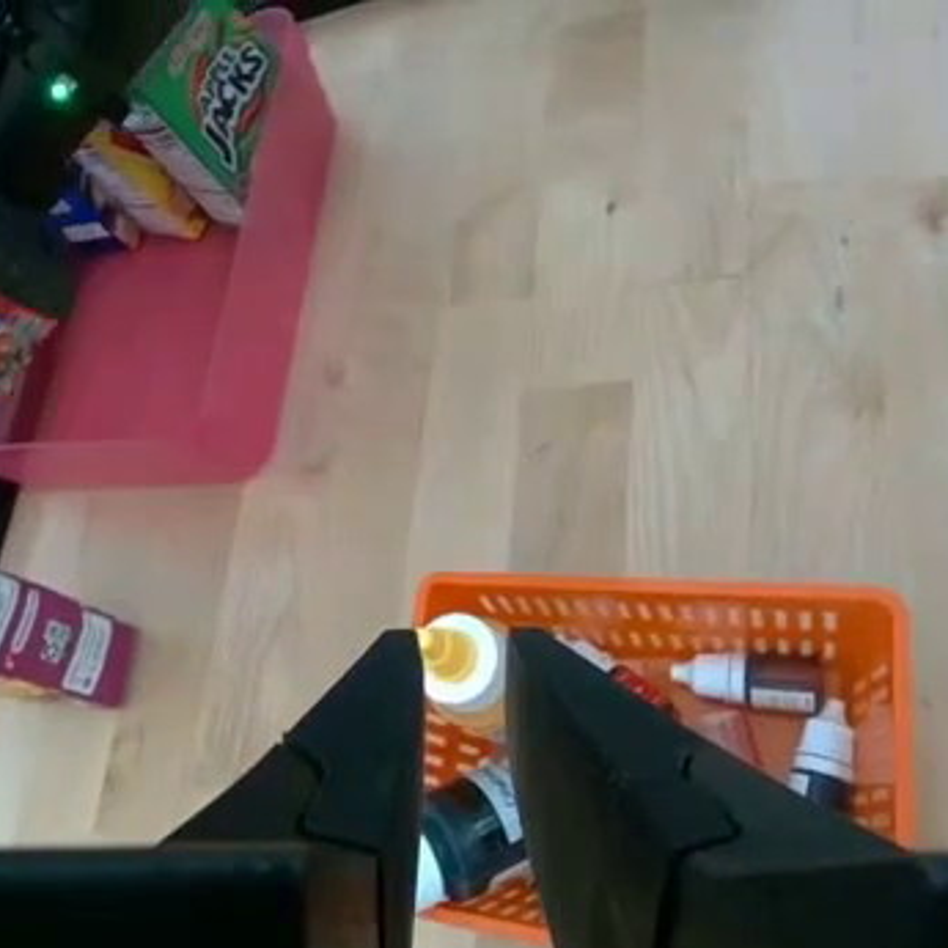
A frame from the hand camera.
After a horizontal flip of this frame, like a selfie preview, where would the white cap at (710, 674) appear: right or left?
Left.
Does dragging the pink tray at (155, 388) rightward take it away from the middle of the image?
No.
